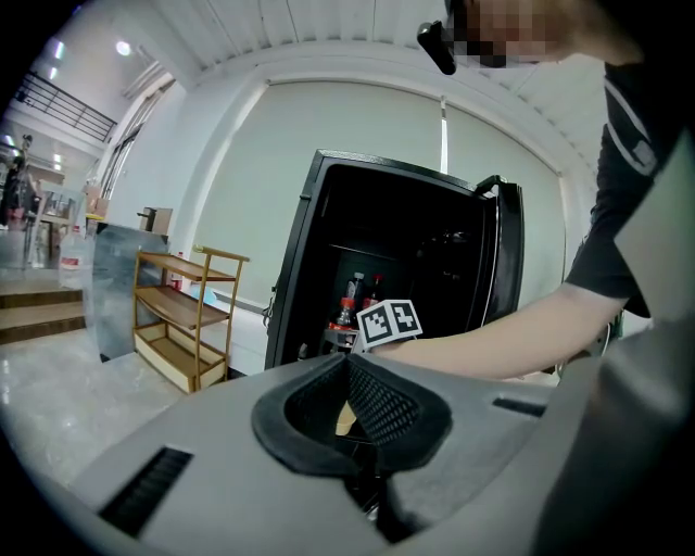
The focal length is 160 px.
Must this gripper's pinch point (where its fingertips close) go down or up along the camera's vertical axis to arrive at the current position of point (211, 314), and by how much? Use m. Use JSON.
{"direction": "down", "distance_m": 0.159}

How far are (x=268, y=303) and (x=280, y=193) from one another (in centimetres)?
75.0

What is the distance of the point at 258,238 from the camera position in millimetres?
1015

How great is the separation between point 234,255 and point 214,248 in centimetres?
51.9

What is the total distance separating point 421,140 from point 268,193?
1.21 m

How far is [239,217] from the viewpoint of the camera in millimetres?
1020

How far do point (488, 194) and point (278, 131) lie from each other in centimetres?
151.1

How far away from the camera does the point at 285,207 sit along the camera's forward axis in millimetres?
1008

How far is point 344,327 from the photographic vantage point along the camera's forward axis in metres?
0.37

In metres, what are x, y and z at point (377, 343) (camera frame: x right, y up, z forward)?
(0.050, -0.110, 0.249)

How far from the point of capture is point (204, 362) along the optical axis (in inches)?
31.14

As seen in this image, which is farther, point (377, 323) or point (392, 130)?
point (392, 130)

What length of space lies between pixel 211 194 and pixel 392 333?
1.60m

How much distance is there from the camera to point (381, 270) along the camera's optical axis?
1.921 ft

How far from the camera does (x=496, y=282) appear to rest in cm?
21.7

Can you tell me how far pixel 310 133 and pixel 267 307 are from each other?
133.2 centimetres

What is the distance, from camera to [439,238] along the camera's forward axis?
338mm

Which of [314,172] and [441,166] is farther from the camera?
[441,166]

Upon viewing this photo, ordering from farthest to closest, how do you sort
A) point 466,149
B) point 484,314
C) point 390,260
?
point 466,149, point 390,260, point 484,314

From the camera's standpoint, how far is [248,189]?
1018 millimetres

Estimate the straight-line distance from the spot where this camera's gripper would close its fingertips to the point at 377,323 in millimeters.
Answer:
161

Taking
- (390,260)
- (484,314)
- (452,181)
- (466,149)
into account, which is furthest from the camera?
(466,149)

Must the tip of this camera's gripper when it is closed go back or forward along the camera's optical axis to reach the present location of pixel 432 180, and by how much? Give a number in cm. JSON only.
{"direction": "forward", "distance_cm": 15.4}

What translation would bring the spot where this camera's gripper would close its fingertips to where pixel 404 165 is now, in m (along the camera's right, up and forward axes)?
(0.104, 0.265, 0.159)

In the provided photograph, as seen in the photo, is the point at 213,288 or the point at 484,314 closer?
the point at 484,314

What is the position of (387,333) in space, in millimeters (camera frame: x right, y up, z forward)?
(65, -91, 244)

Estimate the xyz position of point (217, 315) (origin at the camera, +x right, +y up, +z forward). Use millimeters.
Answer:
(-705, -219, 753)
